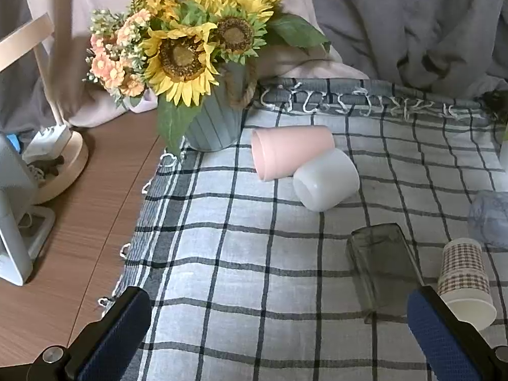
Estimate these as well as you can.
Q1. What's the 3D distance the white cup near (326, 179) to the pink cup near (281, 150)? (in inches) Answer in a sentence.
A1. Measured point to point, the white cup near (326, 179) and the pink cup near (281, 150) are 2.9 inches apart.

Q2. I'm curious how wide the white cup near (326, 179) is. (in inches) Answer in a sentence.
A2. The span of the white cup near (326, 179) from edge to edge is 3.2 inches.

